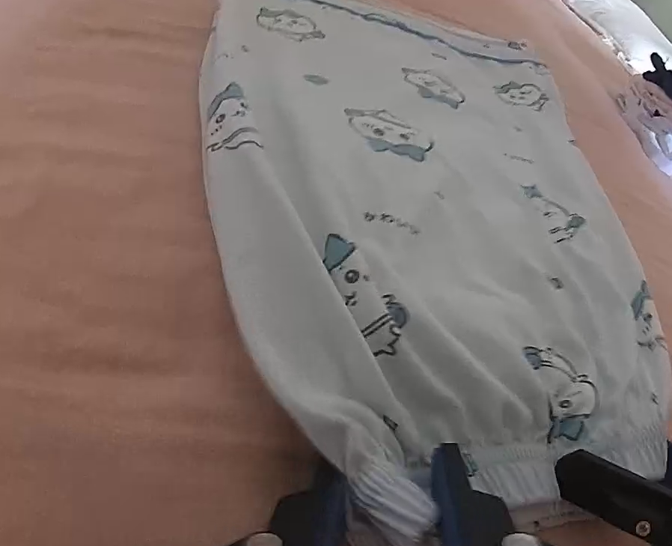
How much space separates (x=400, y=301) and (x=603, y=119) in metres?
0.40

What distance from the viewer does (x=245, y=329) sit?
12.8cm

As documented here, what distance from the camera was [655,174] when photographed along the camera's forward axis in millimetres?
386

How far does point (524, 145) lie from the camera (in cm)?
24.8

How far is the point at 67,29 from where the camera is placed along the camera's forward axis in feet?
0.67

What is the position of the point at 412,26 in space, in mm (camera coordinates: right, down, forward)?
(49, -177, 295)

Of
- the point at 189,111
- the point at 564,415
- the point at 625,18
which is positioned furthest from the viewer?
the point at 625,18

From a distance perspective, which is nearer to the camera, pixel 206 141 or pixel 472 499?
pixel 472 499

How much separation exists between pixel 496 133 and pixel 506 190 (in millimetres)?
50

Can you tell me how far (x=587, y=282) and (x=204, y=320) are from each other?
0.539 ft

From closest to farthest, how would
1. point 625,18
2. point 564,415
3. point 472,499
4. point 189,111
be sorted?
point 472,499
point 564,415
point 189,111
point 625,18

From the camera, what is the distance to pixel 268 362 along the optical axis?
0.12m

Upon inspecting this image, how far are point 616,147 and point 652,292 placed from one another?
0.609 feet

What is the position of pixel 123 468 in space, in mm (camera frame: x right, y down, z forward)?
(-60, 51, 111)

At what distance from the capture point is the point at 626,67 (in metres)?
0.65

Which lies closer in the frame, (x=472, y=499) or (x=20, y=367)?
(x=472, y=499)

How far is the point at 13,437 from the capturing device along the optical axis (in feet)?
0.34

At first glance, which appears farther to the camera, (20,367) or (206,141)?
(206,141)

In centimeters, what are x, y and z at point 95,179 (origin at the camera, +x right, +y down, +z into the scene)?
(-9.2, -3.8, 15.8)

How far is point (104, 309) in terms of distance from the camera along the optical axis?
13.4cm

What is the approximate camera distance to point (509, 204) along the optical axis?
20.6 centimetres

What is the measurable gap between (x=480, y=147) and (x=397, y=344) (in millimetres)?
138

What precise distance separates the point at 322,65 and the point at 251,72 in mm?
45
